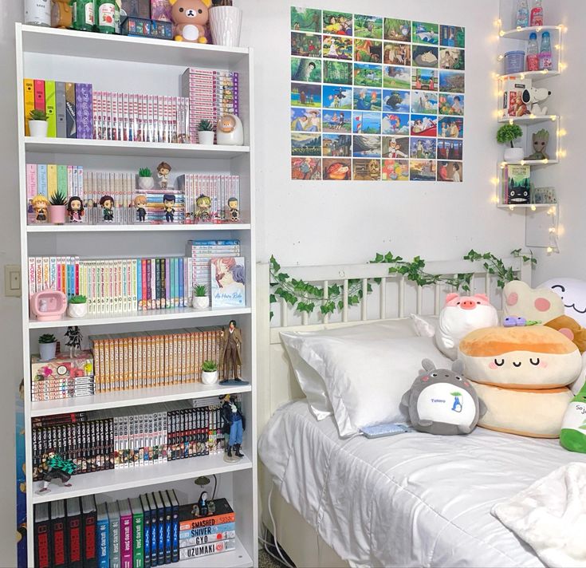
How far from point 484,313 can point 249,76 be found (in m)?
1.11

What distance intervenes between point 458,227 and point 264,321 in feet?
3.28

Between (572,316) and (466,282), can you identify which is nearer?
(572,316)

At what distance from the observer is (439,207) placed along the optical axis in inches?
111

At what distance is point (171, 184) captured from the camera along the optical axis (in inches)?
92.1

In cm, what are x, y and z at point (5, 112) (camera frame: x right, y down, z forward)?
(-95, -56, 216)

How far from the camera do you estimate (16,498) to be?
229 cm

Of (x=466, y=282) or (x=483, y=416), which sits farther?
(x=466, y=282)

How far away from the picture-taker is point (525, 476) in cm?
165

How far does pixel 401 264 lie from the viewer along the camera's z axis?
107 inches

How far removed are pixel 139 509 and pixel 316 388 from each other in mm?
736

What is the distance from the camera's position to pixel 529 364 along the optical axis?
1.99 m

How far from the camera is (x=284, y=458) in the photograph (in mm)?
2281

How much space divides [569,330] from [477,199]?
3.01 feet

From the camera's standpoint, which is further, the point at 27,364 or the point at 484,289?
the point at 484,289

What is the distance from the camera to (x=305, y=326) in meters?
2.55

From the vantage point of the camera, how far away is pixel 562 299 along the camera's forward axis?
2.45 meters

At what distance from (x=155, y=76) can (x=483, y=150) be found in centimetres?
144

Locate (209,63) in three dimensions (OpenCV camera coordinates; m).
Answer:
(-0.29, -0.78, 2.31)

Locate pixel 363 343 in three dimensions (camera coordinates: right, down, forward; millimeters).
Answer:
(242, 205, 2262)

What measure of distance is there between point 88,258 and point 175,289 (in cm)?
33

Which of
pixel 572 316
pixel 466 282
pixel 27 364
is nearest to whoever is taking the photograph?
pixel 27 364

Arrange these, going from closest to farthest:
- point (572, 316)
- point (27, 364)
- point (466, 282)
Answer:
1. point (27, 364)
2. point (572, 316)
3. point (466, 282)
